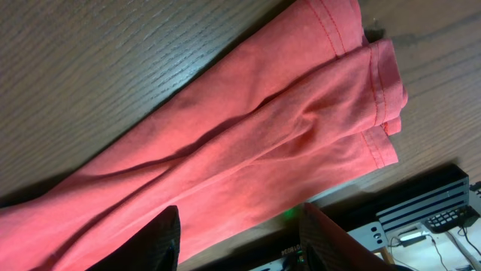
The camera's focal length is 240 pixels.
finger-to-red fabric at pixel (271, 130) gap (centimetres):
10
